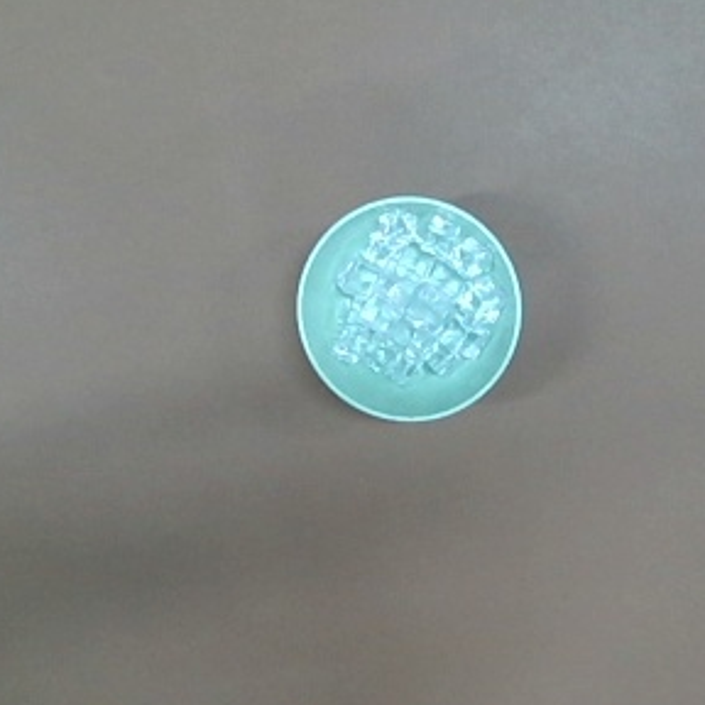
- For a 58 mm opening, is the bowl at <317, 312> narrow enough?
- Nope
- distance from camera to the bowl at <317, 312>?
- 581 mm, roughly.
